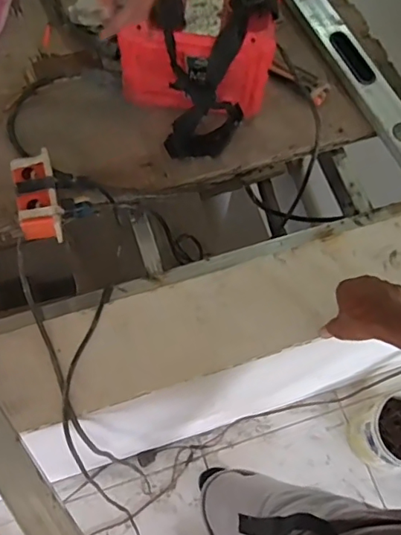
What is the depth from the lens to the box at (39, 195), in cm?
72.9
